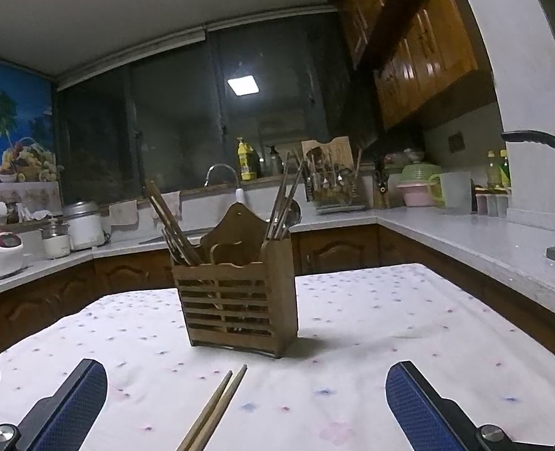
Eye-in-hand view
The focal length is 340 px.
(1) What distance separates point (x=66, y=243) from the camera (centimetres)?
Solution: Roughly 163.8 centimetres.
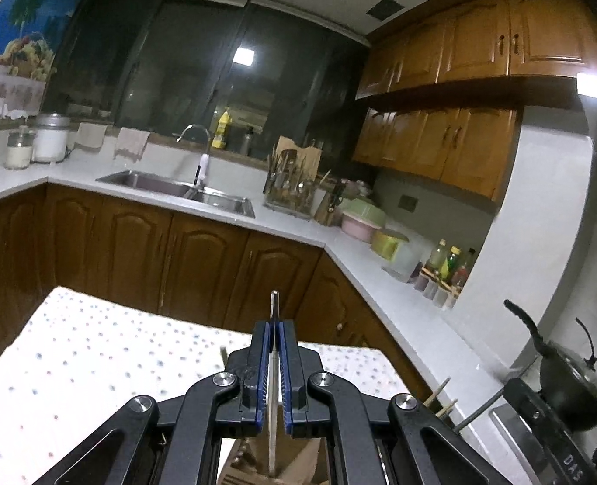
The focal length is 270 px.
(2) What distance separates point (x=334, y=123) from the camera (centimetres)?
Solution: Roughly 182.9 centimetres.
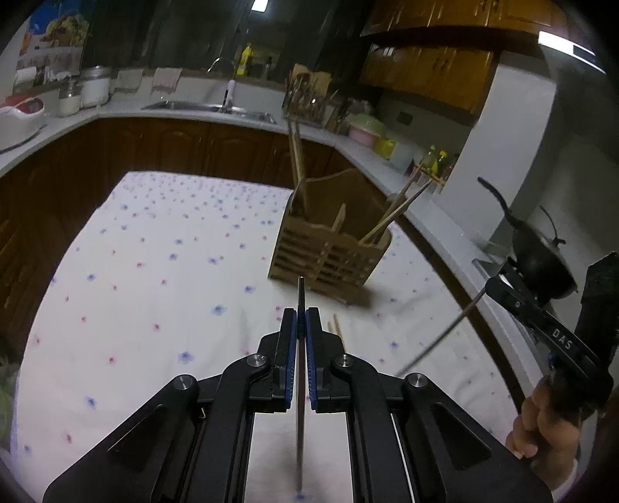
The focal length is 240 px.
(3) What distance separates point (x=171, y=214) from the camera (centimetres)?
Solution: Roughly 41.4 centimetres.
